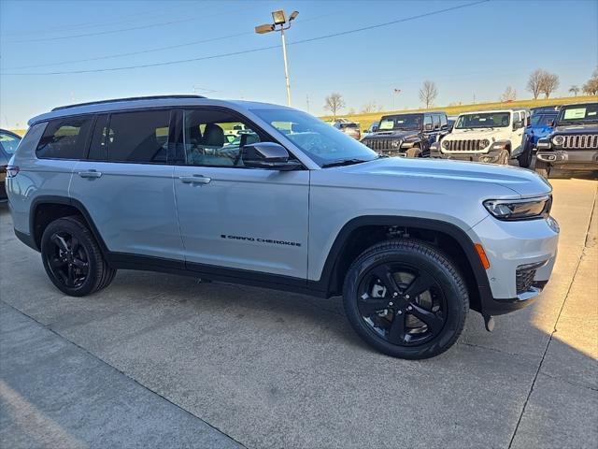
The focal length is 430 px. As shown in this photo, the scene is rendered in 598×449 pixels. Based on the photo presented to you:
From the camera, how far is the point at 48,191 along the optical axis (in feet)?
13.9

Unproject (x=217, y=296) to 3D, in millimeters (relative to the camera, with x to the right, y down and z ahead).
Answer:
(-800, 699, 4242)

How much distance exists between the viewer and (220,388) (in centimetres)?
270

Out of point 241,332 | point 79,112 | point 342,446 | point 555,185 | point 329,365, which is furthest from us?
point 555,185

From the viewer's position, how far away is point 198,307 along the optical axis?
3979 millimetres

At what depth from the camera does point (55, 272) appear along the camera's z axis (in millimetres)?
4375

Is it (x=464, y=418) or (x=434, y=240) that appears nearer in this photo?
(x=464, y=418)

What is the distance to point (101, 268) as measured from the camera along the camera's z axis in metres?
4.17

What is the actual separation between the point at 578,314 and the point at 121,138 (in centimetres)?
417

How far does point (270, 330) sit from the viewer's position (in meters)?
3.47

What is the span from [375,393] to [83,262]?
307 centimetres

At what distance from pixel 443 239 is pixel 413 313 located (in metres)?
0.53

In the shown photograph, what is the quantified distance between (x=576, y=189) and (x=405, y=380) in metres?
9.01

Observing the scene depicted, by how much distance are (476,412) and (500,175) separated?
4.91 feet

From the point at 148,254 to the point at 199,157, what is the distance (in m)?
1.03

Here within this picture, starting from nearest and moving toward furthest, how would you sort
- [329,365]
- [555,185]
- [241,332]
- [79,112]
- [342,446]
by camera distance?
[342,446] < [329,365] < [241,332] < [79,112] < [555,185]

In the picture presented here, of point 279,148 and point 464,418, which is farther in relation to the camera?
point 279,148

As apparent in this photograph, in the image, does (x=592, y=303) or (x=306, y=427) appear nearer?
(x=306, y=427)

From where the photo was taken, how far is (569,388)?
8.41 ft

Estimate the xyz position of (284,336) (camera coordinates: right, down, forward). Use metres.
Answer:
(-0.11, 0.87, 3.37)

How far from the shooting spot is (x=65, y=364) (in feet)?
10.1

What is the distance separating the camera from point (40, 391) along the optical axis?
2752 mm

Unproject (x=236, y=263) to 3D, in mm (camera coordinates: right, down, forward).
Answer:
(-490, 306, 3422)
